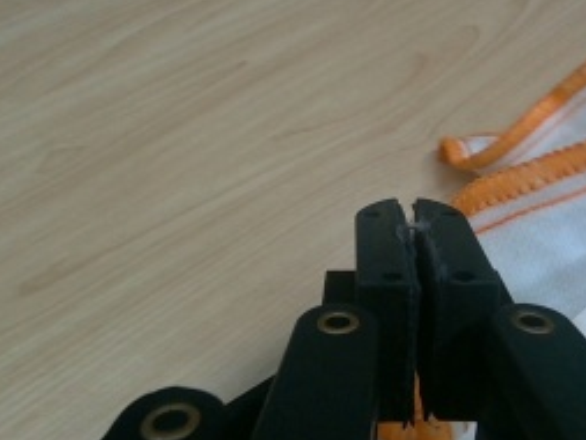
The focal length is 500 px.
**Question:** What's the depth to the point at <82, 31>?
A: 180 mm
B: 919 mm
C: 533 mm
D: 309 mm
**Answer:** D

**Question:** Would you say the point at <547, 66> or the point at <3, 309> is farther from the camera?
A: the point at <3, 309>
B: the point at <547, 66>
**Answer:** B

**Question:** Is the point at <364, 374> nearer to the camera than the point at <327, 147>, or the other way round?
A: the point at <364, 374>
B: the point at <327, 147>
**Answer:** A

**Question:** Where along the depth axis is the point at <195, 378>, counting from the camera?
A: 171 mm
B: 312 mm
**Answer:** A

